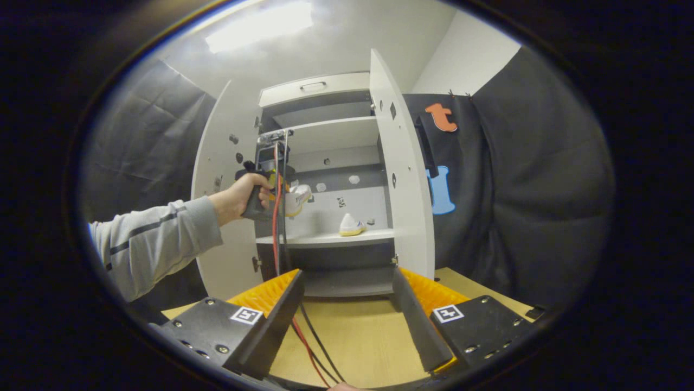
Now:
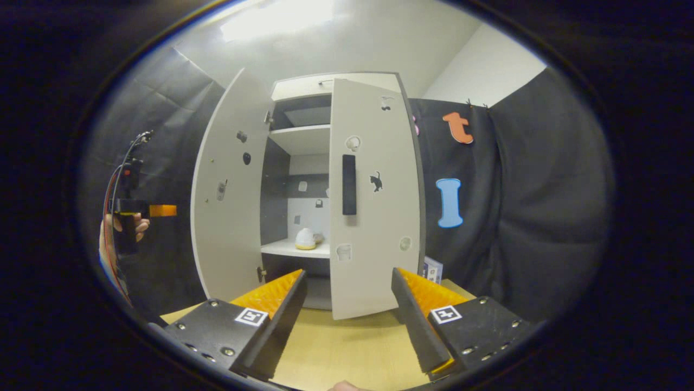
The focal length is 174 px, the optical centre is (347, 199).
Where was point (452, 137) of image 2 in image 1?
[436, 126]
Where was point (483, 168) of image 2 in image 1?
[470, 153]
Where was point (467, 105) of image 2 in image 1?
[449, 95]
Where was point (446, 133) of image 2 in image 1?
[430, 124]
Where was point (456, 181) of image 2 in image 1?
[444, 168]
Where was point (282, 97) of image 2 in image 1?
[269, 103]
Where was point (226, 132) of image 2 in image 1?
[220, 135]
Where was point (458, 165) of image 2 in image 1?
[445, 152]
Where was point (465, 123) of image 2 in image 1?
[448, 112]
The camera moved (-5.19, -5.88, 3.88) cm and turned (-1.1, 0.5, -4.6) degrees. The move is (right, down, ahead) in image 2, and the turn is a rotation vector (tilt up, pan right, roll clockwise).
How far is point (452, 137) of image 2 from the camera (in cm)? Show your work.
In image 1: (436, 126)
Lens distortion: too large to triangulate
Depth by eye ~ 88.6 cm
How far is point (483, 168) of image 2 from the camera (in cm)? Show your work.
In image 1: (470, 153)
Lens distortion: too large to triangulate
Depth by eye ~ 83.0 cm
